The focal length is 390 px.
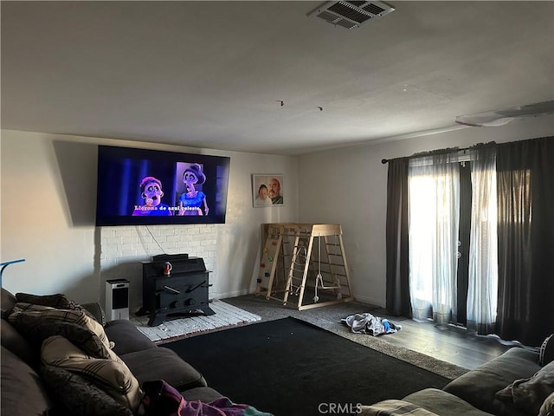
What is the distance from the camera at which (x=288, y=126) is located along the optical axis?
4332 millimetres

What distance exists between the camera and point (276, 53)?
227cm

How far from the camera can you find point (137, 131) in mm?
4570

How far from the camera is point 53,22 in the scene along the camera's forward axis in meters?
1.89

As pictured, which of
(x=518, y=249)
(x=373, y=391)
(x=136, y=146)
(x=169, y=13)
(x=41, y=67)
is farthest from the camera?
(x=136, y=146)

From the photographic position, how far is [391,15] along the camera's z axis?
1840 millimetres

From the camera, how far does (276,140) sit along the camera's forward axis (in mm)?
5242

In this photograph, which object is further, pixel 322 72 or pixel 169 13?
pixel 322 72

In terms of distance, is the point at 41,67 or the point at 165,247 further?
the point at 165,247

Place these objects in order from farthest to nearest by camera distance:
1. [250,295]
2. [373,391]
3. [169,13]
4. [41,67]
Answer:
[250,295]
[373,391]
[41,67]
[169,13]

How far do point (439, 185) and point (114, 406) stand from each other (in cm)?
421

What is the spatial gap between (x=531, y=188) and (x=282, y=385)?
9.79 feet

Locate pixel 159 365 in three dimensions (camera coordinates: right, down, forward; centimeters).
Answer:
(-68, 92, 227)

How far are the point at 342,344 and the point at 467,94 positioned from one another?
258 cm

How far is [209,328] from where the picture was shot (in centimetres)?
446

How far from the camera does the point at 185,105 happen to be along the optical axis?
3.39 meters

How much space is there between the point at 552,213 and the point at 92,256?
5.15 meters

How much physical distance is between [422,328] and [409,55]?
331cm

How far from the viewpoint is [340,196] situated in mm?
6062

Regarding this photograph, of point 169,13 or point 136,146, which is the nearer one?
point 169,13

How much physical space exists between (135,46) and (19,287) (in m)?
3.65

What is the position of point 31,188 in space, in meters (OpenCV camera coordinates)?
(-2.87, -0.23, 4.54)

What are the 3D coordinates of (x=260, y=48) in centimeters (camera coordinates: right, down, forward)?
(-10, -90, 221)
